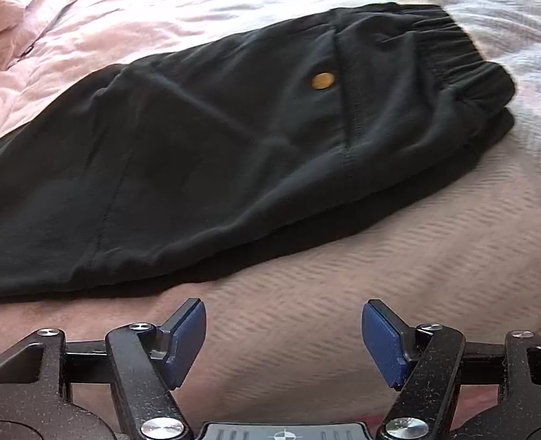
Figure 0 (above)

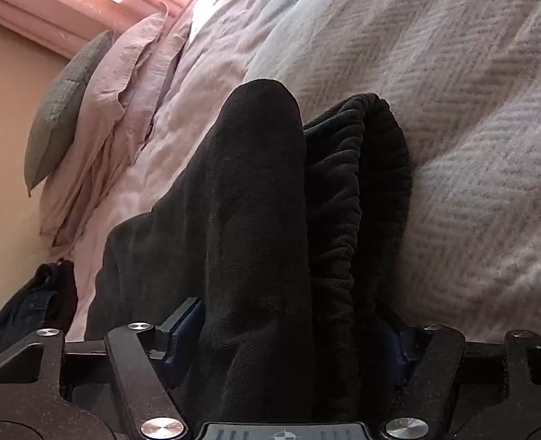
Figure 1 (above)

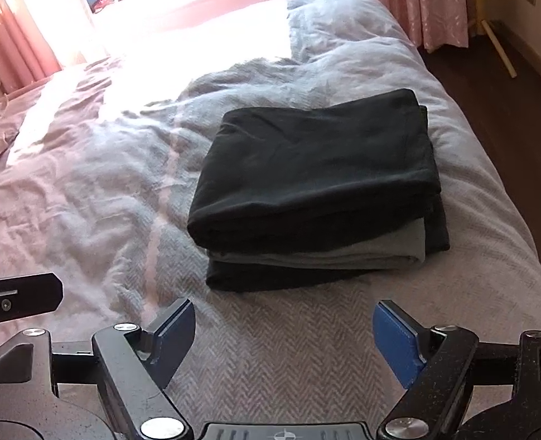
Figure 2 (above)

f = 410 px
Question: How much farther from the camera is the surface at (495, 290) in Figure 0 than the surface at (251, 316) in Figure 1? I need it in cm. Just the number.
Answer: 10.6

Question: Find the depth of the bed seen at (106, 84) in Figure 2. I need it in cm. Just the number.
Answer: 113.2

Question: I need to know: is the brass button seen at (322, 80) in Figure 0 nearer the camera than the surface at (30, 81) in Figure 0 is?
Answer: yes

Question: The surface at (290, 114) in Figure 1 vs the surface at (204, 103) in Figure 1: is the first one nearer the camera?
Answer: yes

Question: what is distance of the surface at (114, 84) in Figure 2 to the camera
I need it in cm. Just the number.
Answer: 111.7

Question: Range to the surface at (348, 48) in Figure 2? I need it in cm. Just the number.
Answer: 83.2

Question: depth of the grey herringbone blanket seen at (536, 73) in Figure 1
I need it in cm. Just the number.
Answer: 11.2

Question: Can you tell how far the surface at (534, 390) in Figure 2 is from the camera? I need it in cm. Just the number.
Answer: 6.0

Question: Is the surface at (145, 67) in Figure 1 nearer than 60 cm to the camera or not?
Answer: no

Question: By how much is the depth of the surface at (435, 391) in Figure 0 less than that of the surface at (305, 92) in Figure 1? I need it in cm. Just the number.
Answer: 15.5

